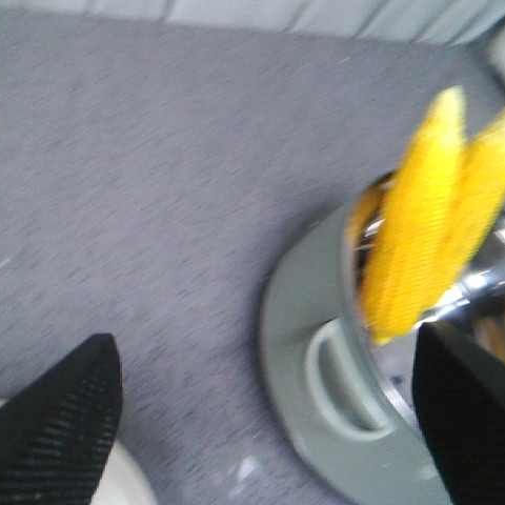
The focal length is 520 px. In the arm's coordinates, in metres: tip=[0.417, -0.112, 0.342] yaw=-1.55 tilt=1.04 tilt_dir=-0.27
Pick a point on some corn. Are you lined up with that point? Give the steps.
Corn: at (416, 205)
Spot straight below the gripper: (58, 498)
Offset right in the image ≈ 0.176 m
Offset up in the image ≈ 0.174 m
Image right, in the arm's axes = (cos(yaw), sin(yaw)) = (cos(-1.55), sin(-1.55)) = (0.021, -1.000)
Image up, in the arm's axes = (-sin(yaw), cos(yaw)) = (1.000, 0.021)
Move = offset right × image right + offset up × image up = 0.176 × (0.021, -1.000) + 0.174 × (1.000, 0.021) = (0.178, -0.172) m
Goal = tip + move = (0.417, -0.112) + (0.178, -0.172) = (0.595, -0.284) m
Length of the move = √(0.178² + (-0.172)²) = 0.248 m
Lined up (within 0.02 m)? 0.248 ≥ 0.02, so no
